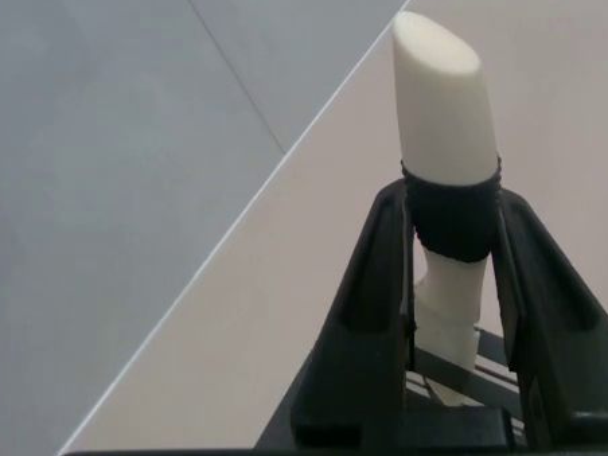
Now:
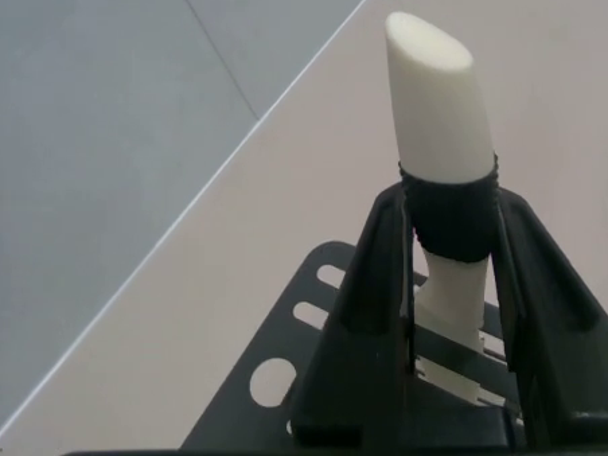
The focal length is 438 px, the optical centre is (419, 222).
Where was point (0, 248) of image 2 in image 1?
[60, 283]
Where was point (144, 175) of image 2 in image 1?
[183, 211]
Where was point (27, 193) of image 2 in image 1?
[83, 232]
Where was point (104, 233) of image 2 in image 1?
[147, 266]
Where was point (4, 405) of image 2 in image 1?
[61, 428]
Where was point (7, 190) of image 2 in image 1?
[66, 231]
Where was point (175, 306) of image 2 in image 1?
[212, 333]
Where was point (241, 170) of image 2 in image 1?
[270, 202]
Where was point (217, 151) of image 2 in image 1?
[247, 185]
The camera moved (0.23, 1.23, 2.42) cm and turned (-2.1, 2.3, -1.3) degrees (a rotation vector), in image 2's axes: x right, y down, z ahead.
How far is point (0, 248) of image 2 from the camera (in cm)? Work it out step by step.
Same point in image 1: (60, 283)
Lens distortion: too large to triangulate
Depth by eye ≈ 35.2 cm
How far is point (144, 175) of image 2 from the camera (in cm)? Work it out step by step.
Same point in image 1: (183, 211)
Lens distortion: small
With the camera's turn undone = (183, 211) rotated by (2.1, -2.3, 1.3) degrees = (160, 189)
Parallax in x = 160 − 144 = 16 px
Pixels from centre = 160 − 419 = -259 px
Depth = (focal length × move right − pixels from centre × move ahead) ÷ parallax = (438 × 0.23 − (-259) × 2.42) ÷ 16 = (100.74 − (-626.78)) ÷ 16 = 727.52 ÷ 16 = 45.5 cm
